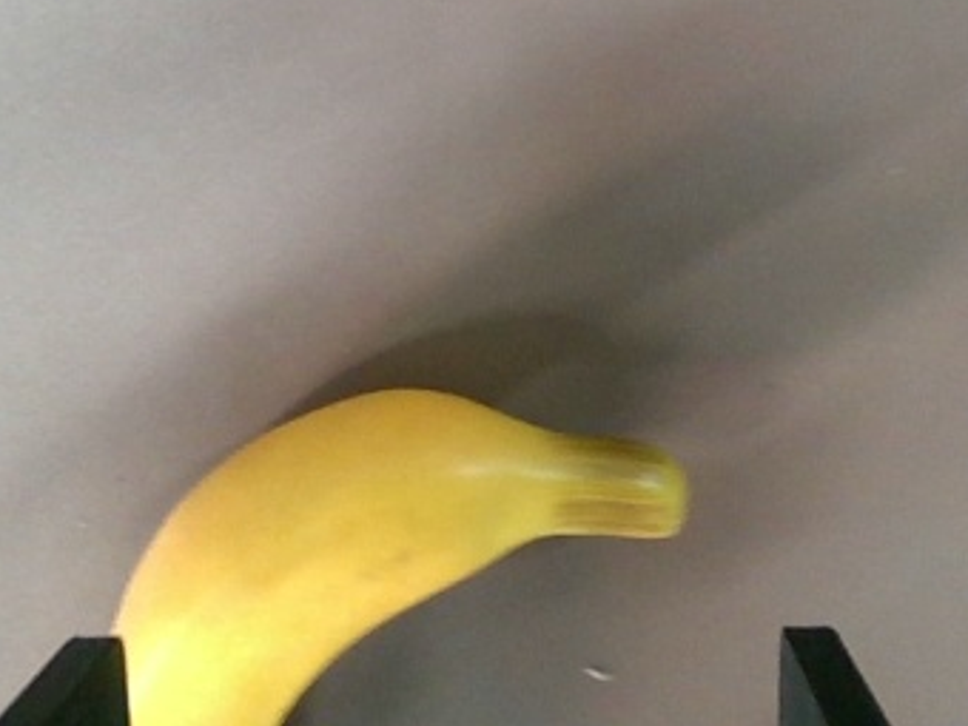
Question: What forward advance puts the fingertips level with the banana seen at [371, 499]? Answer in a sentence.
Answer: The remaining forward travel before the fingers are even with the banana seen at [371, 499] is 22 millimetres.

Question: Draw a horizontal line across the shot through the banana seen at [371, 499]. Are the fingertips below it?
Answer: Yes.

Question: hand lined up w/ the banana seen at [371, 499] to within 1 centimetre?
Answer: No.

